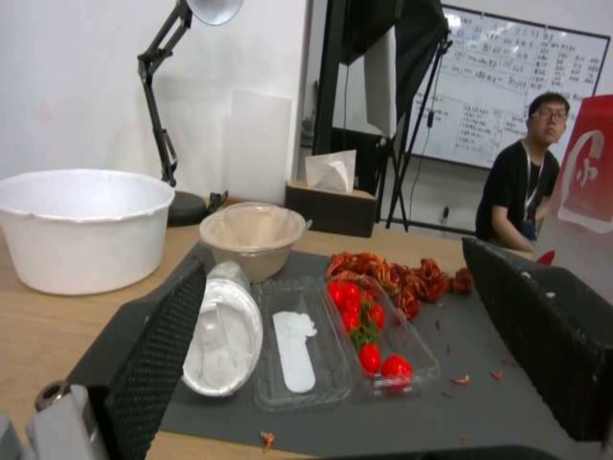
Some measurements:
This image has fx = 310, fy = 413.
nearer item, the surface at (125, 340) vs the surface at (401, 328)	the surface at (125, 340)
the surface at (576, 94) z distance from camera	243.5 cm
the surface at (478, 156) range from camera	256.9 cm
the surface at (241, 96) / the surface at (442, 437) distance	69.5 cm
